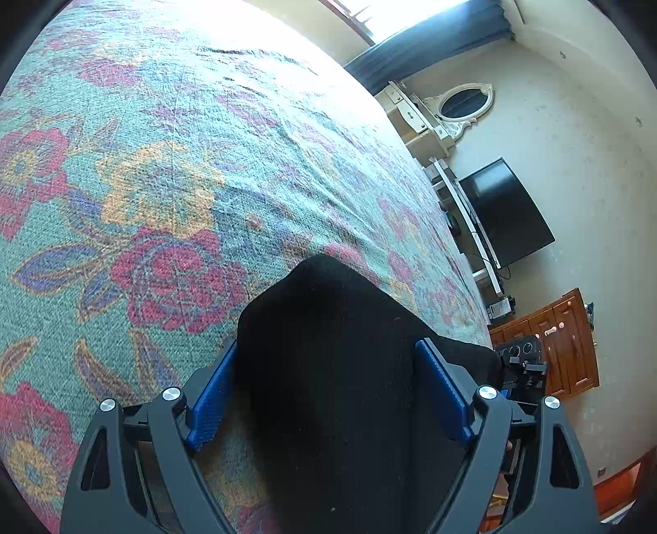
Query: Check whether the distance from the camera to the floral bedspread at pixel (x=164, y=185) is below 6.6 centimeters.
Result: No.
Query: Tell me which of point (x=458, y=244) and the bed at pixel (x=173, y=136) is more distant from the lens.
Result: point (x=458, y=244)
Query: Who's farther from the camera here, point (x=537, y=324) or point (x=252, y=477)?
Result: point (x=537, y=324)
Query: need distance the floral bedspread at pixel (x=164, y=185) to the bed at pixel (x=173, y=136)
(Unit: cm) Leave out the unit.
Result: 5
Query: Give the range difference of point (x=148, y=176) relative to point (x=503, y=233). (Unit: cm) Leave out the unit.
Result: -136
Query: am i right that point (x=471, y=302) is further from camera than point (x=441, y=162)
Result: No.
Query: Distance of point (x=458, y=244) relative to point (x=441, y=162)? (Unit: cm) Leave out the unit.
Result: 77
